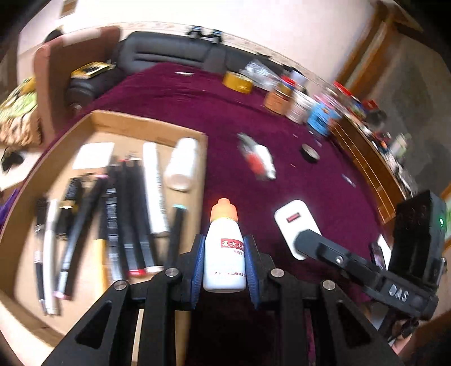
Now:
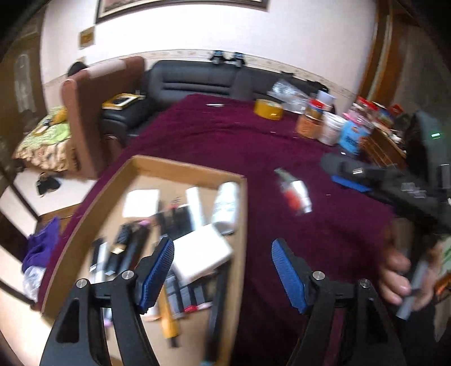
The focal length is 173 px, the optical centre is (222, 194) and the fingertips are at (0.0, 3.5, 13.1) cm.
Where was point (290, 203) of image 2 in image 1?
[252, 166]
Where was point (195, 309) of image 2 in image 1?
[143, 273]
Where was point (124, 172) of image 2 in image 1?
[81, 128]
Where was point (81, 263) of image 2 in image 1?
[28, 227]
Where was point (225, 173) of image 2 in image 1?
[185, 129]
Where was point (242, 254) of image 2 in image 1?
[197, 215]
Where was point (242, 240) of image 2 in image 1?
[198, 200]
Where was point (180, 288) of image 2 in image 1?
[125, 249]
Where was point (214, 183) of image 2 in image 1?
[173, 139]
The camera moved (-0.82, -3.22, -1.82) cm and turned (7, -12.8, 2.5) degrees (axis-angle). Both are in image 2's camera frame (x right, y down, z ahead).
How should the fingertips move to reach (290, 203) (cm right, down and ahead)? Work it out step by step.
Same point in image 1: (252, 166)
Lens distortion: small
With the camera's turn undone = (252, 166) rotated by (-7, 12.8, -2.5) degrees = (293, 184)
Disparity in y = 184 − 203 = -19 px
Pixels from centre = 184 − 194 = -10 px
Depth = (focal length × move down − pixels from centre × move ahead) / disparity = (173 × (-3.22) − (-10) × (-1.82)) / (-19) = (-557.06 − 18.2) / (-19) = -575.26 / (-19) = 30.3 cm
Right of the camera ≈ 12.5 cm
Down from the camera ≈ 1.7 cm
From the fingertips = (right, down, depth) − fingertips = (12.5, 1.7, 30.3) − (0.0, 3.5, 13.1) = (12.5, -1.8, 17.2) cm
Between the fingers? no
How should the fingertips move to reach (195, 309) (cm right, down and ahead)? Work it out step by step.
Same point in image 1: (143, 273)
Lens distortion: too large to triangulate
Estimated depth ≈ 15.3 cm
Right of the camera ≈ -2.9 cm
Down from the camera ≈ 12.3 cm
From the fingertips = (right, down, depth) − fingertips = (-2.9, 12.3, 15.3) − (0.0, 3.5, 13.1) = (-2.9, 8.8, 2.2) cm
Between the fingers? no
